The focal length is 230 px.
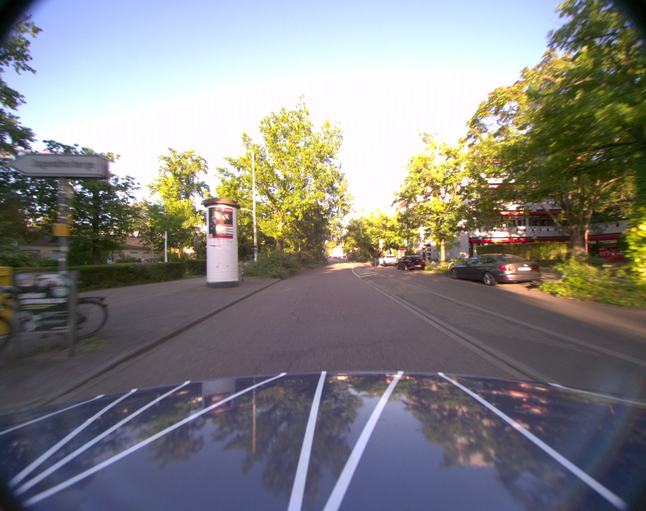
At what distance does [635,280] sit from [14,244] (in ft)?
80.2

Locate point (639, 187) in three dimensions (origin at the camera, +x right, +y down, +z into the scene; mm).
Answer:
(9128, -2040, 6560)

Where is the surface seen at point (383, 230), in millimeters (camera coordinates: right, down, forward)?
(9198, -4230, 35065)

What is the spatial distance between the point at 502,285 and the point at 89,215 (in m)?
26.6

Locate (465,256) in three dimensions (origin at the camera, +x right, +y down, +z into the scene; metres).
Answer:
(21.92, -0.27, 35.28)

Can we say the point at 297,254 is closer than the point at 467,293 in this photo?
No

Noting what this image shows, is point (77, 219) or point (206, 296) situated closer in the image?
point (206, 296)

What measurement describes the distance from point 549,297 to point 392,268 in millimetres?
17516

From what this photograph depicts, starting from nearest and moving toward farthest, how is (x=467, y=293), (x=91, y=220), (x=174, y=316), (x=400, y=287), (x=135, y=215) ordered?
(x=174, y=316) < (x=467, y=293) < (x=400, y=287) < (x=91, y=220) < (x=135, y=215)

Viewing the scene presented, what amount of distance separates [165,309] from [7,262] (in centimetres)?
886

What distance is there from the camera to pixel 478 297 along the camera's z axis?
28.5 ft

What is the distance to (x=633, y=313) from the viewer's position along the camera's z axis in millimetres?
5933

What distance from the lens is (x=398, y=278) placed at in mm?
15592

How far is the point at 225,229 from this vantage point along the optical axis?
1057 cm

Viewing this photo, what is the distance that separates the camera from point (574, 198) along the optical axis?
17.8 meters

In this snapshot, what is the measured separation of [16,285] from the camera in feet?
10.7

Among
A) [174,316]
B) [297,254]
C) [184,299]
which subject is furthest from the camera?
[297,254]

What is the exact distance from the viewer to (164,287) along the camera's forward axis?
37.3 ft

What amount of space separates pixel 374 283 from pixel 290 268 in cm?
919

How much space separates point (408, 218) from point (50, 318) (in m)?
18.6

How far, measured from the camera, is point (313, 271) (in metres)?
24.9

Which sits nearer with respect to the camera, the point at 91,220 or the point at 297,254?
the point at 91,220

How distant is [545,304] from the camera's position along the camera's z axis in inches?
295
